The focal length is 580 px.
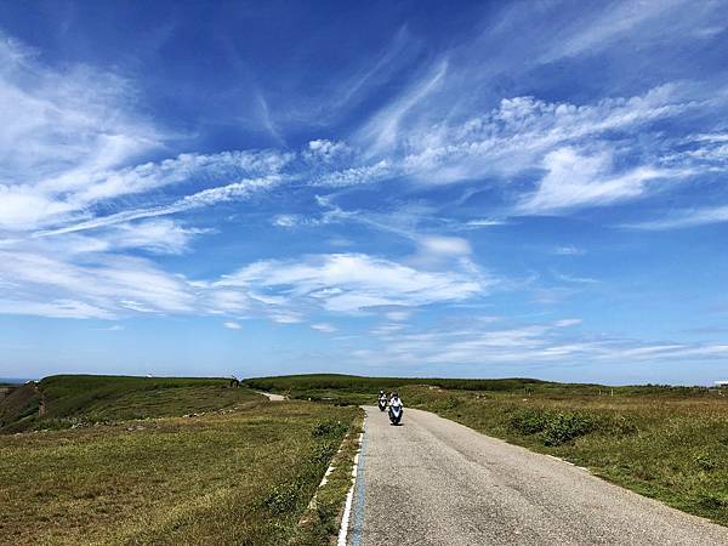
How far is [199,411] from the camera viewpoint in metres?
67.4

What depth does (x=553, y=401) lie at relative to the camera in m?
61.8

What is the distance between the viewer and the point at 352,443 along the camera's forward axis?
86.8 feet

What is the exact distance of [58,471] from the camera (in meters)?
22.0

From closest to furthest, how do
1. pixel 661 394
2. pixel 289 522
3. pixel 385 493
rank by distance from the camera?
pixel 289 522 < pixel 385 493 < pixel 661 394

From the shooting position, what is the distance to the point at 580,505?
1283cm

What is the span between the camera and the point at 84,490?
731 inches

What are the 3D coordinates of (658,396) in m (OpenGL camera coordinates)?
(37.94, -15.88, -75.06)

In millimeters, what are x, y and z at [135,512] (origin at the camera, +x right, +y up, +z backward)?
(-6237, -6535, -15875)

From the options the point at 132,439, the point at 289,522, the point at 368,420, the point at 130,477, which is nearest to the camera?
the point at 289,522

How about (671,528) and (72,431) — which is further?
(72,431)

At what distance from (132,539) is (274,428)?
26.2 m

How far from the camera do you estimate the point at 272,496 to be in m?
14.1

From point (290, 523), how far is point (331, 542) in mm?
1716

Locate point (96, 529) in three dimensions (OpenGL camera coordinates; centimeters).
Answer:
(-656, -629, -1427)

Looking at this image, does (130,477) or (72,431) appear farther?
(72,431)

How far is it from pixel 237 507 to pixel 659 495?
10.2m

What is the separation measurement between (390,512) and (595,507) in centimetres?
447

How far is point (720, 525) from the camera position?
37.1ft

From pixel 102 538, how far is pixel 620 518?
1128 centimetres

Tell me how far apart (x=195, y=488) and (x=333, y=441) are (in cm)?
1011

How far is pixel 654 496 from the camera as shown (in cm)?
1412
